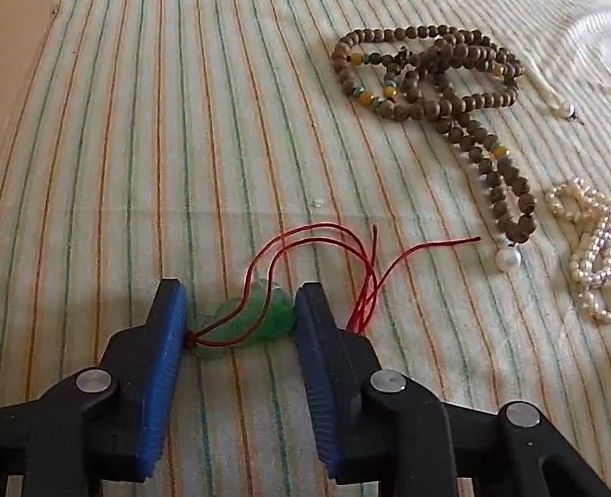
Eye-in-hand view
Operator: Quick one: depth of pixel (153, 430)? Answer in a sentence.
Robot: It's about 2.9 in away.
Operator: How much is the distance from pixel (264, 48) to pixel (178, 112)? Answer in a sentence.
Robot: I'd say 2.2 in.
Operator: Tell me which of pixel (264, 48) and pixel (178, 112) is more distant from the lens. Answer in a sentence.
Robot: I'd go with pixel (264, 48).
Operator: camera distance: pixel (3, 224) less than pixel (262, 106)? (Y/N)
Robot: Y.
Operator: Could you estimate how far pixel (581, 195) is from the camera? Tell me briefly.
Robot: Around 6.6 in.
Operator: camera to pixel (95, 38) distance pls
Tell me briefly.
Robot: Roughly 6.9 in.
Operator: How long would a straight line from pixel (3, 224) to pixel (581, 195) be? Tell me briefly.
Robot: 8.6 in or so.
Operator: How far from pixel (95, 38) is pixel (262, 106)? Answer in a sentence.
Robot: It comes to 3.5 in.
